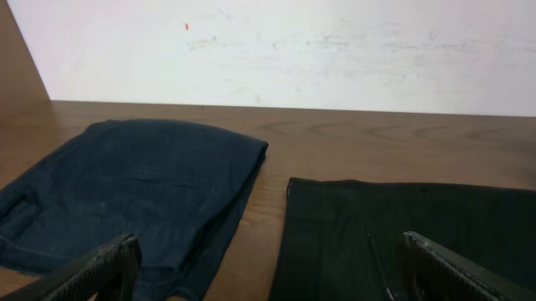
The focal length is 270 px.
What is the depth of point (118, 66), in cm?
57.2
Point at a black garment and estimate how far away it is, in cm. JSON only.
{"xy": [402, 226], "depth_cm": 30.9}
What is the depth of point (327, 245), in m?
0.285
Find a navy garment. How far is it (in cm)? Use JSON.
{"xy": [134, 192], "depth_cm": 29.9}
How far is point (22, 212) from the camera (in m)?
0.264
